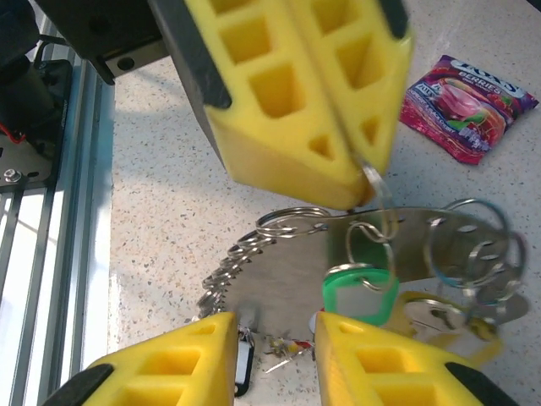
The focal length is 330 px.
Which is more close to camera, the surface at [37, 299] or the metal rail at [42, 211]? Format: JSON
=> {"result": "surface at [37, 299]"}
